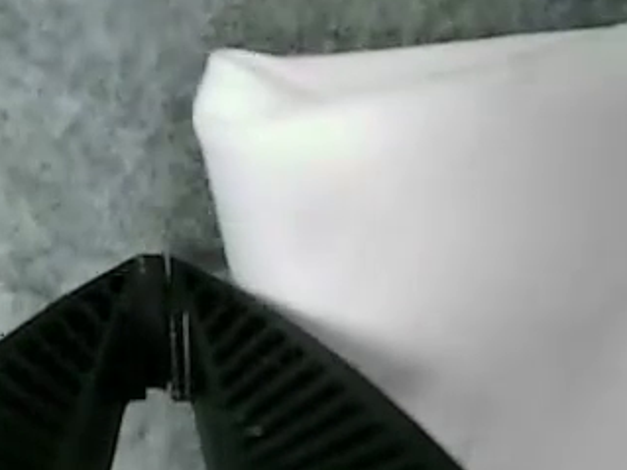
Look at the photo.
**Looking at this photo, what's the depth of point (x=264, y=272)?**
Close to 12.3 centimetres.

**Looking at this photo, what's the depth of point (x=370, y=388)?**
Close to 10.4 centimetres.

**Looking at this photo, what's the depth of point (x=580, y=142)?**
Close to 12.3 centimetres.

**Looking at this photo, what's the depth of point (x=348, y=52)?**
Close to 11.7 centimetres.

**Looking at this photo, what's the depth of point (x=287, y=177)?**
Close to 11.7 centimetres.

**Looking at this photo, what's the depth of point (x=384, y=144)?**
Close to 11.8 centimetres.

